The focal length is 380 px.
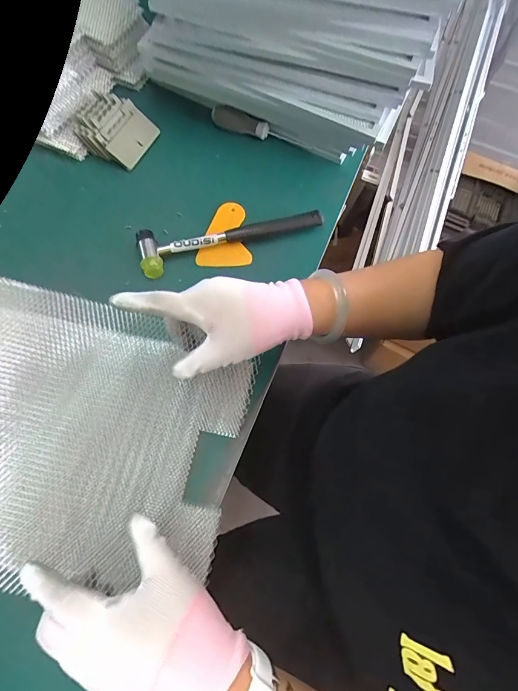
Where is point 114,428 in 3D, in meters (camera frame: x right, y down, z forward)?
(-0.149, 0.086, 0.388)

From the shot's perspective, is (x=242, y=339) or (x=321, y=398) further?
(x=321, y=398)

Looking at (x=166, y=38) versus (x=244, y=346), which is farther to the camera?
(x=166, y=38)

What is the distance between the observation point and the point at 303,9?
0.426m

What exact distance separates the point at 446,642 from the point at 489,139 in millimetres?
1596

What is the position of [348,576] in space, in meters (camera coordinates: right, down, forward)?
(0.066, 0.170, 0.278)

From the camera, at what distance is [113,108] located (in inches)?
20.82

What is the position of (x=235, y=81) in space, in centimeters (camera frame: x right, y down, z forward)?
(-3.1, -35.2, 50.3)

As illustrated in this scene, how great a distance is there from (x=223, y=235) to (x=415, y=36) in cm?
30.2

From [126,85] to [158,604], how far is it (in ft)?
2.253

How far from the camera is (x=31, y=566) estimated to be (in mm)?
280

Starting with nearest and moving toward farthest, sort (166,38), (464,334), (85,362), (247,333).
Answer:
(464,334)
(247,333)
(85,362)
(166,38)

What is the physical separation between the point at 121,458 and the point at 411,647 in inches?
11.26

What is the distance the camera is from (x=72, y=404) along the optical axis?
0.377 m

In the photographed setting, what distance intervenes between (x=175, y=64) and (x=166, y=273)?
29.7cm

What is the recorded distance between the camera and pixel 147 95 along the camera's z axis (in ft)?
1.977

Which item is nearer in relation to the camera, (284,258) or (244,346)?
(244,346)

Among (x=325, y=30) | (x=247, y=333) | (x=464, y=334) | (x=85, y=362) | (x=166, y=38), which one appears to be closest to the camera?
(x=464, y=334)

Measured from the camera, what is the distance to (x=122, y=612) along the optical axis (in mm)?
260

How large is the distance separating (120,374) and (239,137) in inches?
16.06

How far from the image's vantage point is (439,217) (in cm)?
102.6

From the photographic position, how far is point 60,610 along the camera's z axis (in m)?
0.258

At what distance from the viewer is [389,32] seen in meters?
0.420
